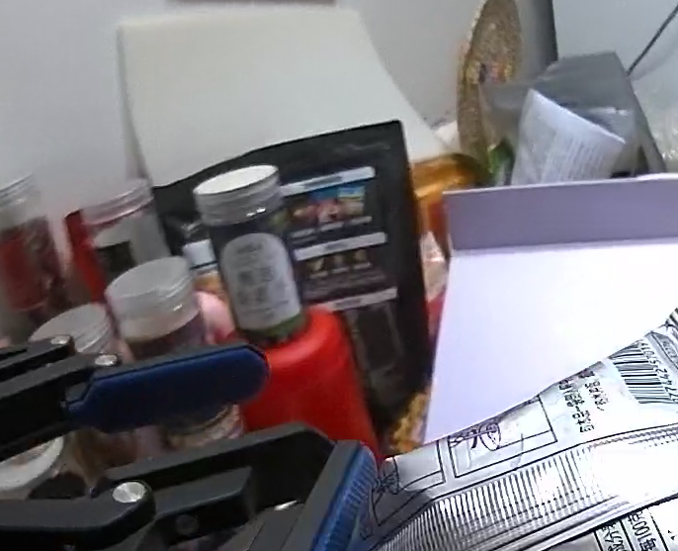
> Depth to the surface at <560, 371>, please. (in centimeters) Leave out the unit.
42.2
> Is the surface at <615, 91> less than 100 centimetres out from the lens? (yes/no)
Yes
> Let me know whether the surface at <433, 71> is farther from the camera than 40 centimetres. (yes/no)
Yes
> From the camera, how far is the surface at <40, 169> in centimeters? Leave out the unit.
49.3
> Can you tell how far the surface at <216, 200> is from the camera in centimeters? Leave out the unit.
39.6
